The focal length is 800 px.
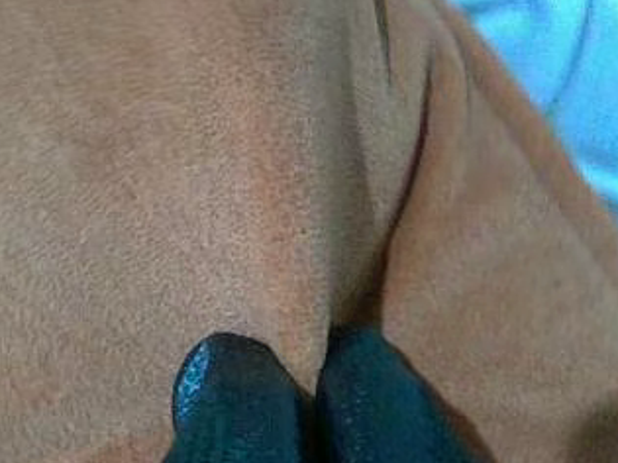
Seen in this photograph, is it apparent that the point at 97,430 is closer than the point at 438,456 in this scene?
No

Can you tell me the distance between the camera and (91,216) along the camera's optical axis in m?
0.100

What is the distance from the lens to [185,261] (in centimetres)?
9.9

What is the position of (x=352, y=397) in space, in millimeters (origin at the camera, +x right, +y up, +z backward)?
(5, -18, -83)

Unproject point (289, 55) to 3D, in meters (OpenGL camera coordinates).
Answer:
(-0.002, 0.021, -0.099)

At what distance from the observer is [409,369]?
9.2 centimetres

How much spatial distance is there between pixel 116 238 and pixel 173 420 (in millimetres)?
24

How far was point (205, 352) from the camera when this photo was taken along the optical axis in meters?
0.094

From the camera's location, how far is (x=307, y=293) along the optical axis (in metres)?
0.095

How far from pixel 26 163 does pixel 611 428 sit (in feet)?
0.264

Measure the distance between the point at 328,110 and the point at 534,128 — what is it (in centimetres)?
3.6

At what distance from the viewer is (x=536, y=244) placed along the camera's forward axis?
111mm

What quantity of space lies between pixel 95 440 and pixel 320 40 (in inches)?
2.30

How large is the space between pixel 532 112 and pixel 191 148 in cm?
5.2

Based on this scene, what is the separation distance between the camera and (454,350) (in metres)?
0.103

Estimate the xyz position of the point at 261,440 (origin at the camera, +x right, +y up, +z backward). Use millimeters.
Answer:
(-4, -19, -72)

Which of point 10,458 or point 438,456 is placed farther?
point 10,458

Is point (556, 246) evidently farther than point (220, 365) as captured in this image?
Yes

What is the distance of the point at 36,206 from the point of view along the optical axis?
10.0cm

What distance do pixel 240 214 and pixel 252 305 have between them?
1.1 cm

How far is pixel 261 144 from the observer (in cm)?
9.8
